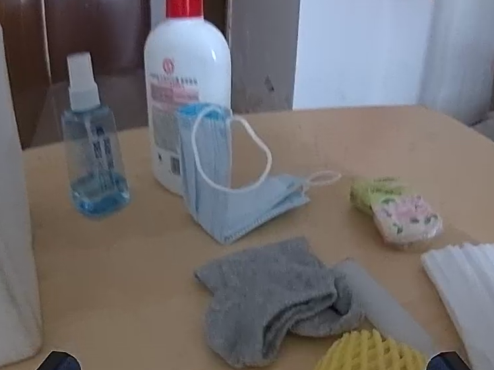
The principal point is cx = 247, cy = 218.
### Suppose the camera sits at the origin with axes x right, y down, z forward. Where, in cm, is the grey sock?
(1.2, 3.4, 21.7)

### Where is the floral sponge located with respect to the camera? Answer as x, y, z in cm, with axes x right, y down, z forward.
(10.8, -1.6, 29.0)

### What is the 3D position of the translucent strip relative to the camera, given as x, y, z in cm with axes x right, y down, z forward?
(8.1, 4.1, 23.1)

